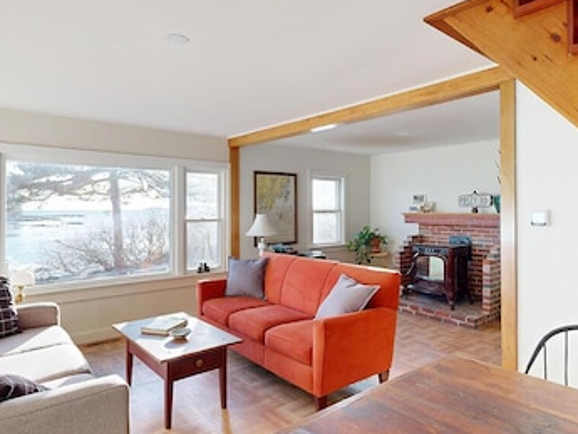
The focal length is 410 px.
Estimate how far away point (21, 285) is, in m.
3.27
